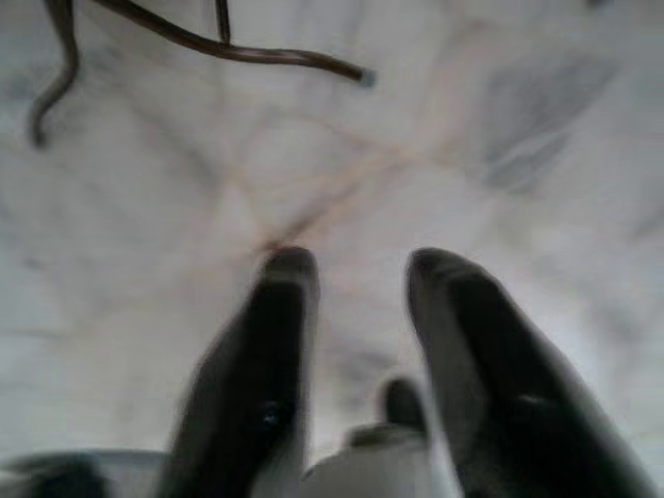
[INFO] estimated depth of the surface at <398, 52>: 74 centimetres
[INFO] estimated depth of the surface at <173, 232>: 76 centimetres
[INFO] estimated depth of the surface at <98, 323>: 76 centimetres
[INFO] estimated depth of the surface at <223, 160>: 76 centimetres
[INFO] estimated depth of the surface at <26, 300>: 79 centimetres
